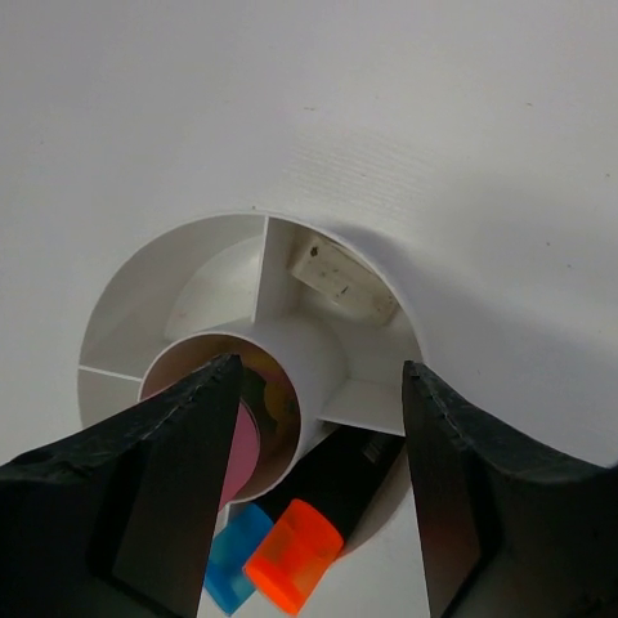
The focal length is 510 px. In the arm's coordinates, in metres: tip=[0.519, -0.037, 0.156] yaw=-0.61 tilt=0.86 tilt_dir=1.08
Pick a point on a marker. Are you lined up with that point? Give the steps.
Marker: at (305, 541)
Spot straight below the gripper: (358, 338)
Gap right in the picture: about -0.012 m
Gap up in the picture: about -0.070 m
Picture right, in the arm's axes = (cos(yaw), sin(yaw)) = (cos(-0.61), sin(-0.61)) = (0.820, -0.573)
Picture up, in the arm's axes = (-sin(yaw), cos(yaw)) = (0.573, 0.820)
Move = gap right * picture right + gap up * picture up = -0.012 * (0.820, -0.573) + (-0.070) * (0.573, 0.820) = (-0.050, -0.051) m
Goal = tip + move = (0.519, -0.037) + (-0.050, -0.051) = (0.469, -0.088) m
Distance to move = sqrt((-0.050)^2 + (-0.051)^2) = 0.071 m
Lined up (within 0.02 m)? 0.071 >= 0.02, so no
